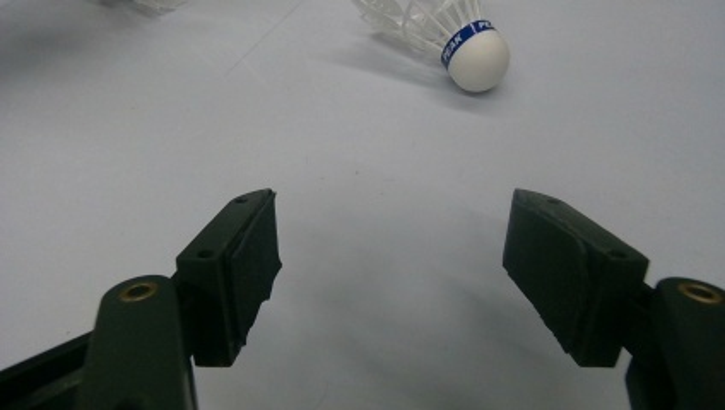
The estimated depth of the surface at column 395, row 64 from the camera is 7.5 inches.
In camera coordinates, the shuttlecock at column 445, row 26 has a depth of 6.3 inches.
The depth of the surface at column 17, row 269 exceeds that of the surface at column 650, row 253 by 0.9 inches.
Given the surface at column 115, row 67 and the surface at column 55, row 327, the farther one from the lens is the surface at column 115, row 67.
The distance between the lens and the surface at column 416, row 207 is 5.4 inches.
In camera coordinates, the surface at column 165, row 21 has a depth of 9.8 inches.
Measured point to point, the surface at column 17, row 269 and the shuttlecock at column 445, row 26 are 7.8 inches apart.
